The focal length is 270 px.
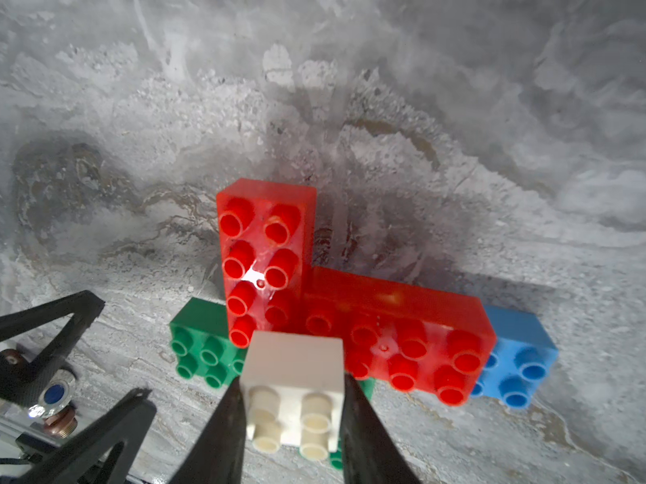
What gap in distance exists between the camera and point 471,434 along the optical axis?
0.171m

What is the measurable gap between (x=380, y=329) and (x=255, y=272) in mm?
51

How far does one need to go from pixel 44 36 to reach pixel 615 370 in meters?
0.300

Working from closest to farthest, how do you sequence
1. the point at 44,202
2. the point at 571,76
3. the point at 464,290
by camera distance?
the point at 571,76, the point at 464,290, the point at 44,202

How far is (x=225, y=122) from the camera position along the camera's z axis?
0.386ft

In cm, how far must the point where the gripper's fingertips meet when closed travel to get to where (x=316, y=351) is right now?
1.6

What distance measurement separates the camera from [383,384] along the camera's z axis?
168 millimetres

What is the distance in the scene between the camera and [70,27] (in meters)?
0.110

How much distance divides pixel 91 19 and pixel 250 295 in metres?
0.133

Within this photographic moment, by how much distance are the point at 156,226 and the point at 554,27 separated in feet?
0.607

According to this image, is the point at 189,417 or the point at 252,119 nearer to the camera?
the point at 252,119

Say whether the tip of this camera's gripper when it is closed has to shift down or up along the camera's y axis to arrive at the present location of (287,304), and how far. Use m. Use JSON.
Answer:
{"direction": "up", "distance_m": 0.027}

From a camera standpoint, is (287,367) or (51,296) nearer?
(287,367)

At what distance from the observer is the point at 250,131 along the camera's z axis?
0.385 ft

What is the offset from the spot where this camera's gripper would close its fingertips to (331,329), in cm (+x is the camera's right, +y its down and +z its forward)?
(1.2, -1.7, 1.0)

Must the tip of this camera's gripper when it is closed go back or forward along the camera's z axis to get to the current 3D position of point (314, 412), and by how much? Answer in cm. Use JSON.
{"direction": "back", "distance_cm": 1.7}

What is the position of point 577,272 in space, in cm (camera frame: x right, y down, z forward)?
(10.2, 1.1, 12.1)

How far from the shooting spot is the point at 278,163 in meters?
0.122

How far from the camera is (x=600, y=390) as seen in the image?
0.143 metres

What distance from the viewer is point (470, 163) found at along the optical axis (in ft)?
0.363

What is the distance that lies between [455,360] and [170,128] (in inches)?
5.96

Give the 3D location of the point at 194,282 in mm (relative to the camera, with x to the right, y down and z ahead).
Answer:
(-79, 23, 160)

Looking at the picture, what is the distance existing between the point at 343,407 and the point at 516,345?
0.075 metres

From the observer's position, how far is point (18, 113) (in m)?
0.132

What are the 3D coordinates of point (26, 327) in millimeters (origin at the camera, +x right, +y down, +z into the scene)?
(-194, 52, 159)

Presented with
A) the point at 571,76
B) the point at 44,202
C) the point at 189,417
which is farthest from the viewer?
the point at 189,417
